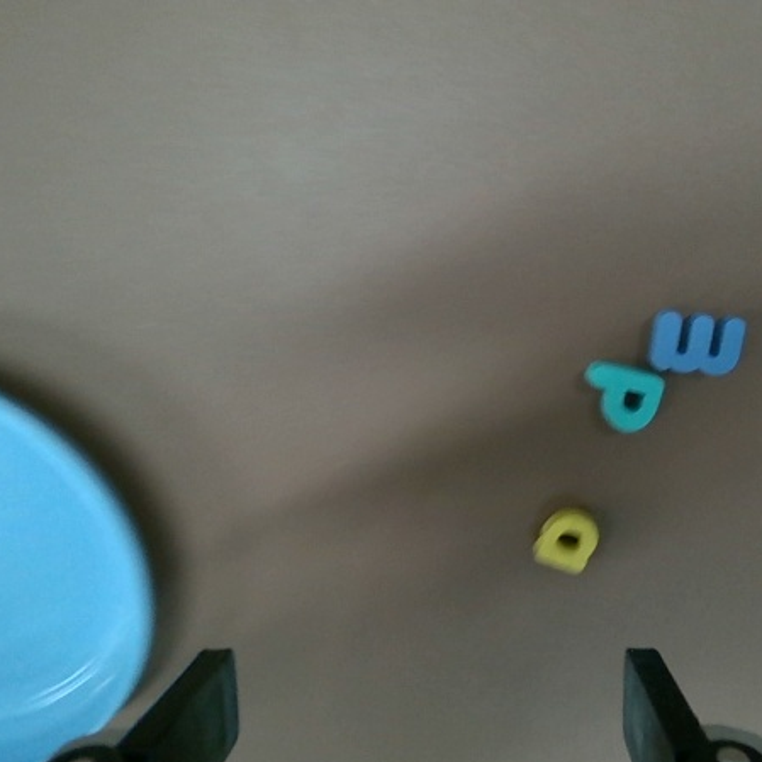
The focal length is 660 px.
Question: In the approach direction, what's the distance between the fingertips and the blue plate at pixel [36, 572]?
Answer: 0.111 meters.

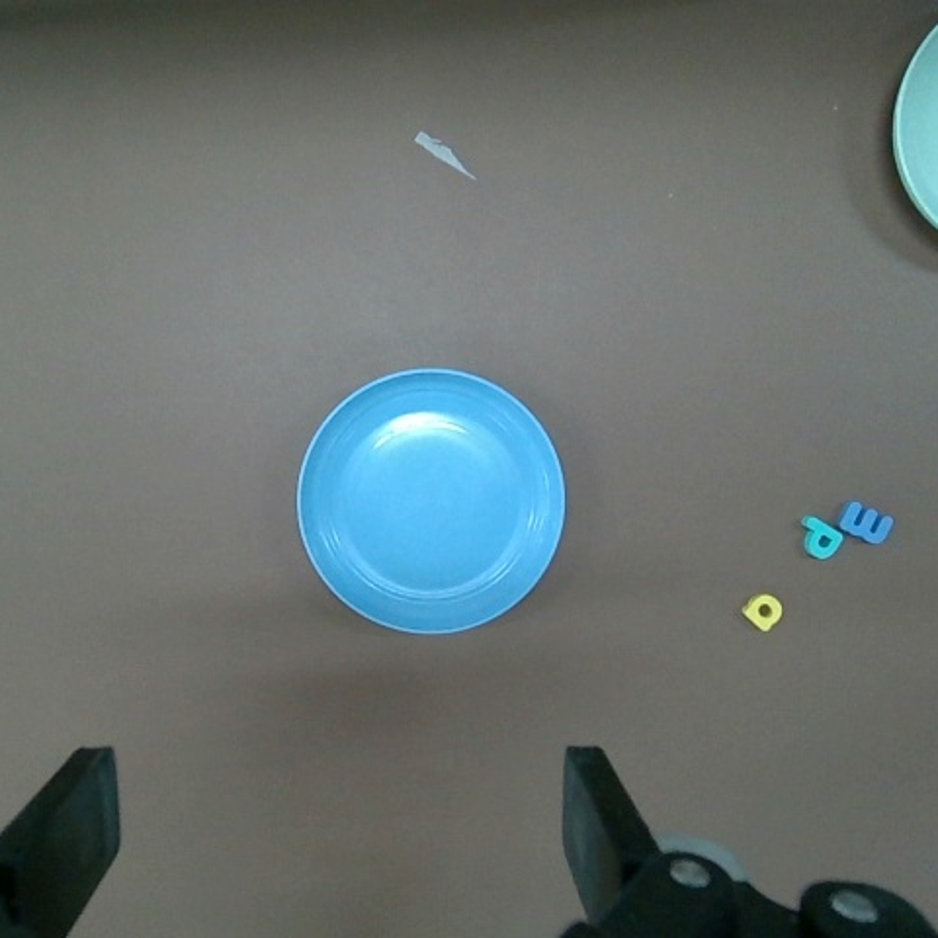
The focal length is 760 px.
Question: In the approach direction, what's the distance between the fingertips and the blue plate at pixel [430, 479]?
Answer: 0.417 meters.

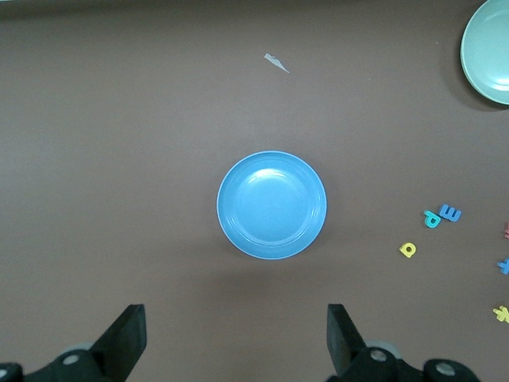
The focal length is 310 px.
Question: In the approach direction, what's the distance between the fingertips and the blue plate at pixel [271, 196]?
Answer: 0.412 meters.

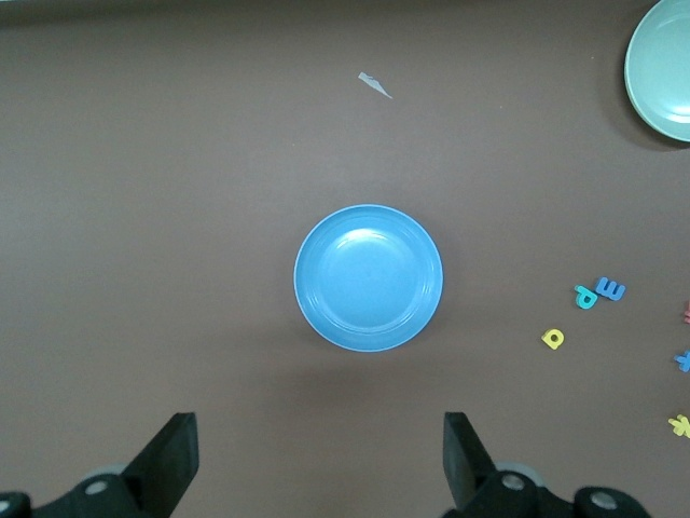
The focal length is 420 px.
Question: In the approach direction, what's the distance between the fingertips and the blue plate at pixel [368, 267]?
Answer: 0.412 meters.

